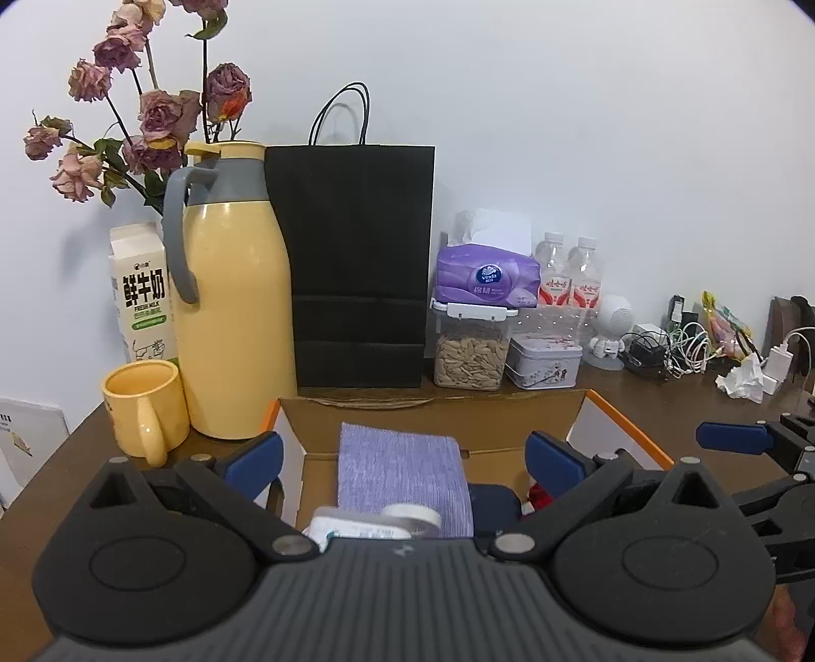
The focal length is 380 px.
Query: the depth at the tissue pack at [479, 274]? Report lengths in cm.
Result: 47.4 centimeters
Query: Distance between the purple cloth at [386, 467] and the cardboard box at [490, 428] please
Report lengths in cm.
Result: 15.3 centimeters
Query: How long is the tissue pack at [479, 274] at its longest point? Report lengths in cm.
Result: 13.5 centimeters
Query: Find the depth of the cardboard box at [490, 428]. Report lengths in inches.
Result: 15.0 inches
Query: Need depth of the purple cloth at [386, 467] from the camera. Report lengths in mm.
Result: 266 millimeters
